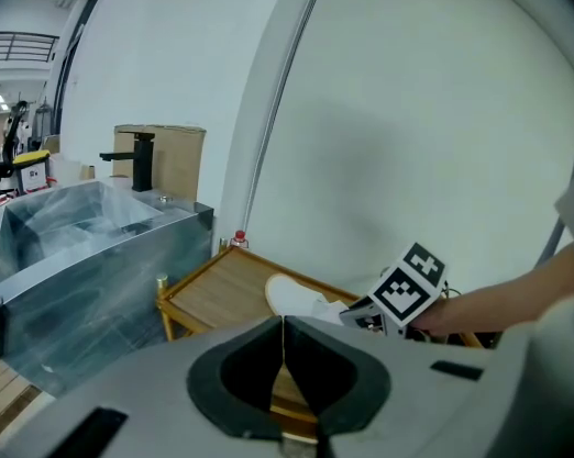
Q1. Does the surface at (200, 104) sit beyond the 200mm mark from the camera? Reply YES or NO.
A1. YES

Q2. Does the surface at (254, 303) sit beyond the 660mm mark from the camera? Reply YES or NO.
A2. NO

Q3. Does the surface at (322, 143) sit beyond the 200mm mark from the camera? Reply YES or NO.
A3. YES

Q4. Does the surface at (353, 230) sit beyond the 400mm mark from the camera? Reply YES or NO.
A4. YES

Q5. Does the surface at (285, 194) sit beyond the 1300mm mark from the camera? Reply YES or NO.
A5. NO

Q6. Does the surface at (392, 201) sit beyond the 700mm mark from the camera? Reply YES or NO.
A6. NO

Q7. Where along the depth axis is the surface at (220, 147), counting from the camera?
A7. From the viewpoint of this photo, the surface at (220, 147) is 402mm away.

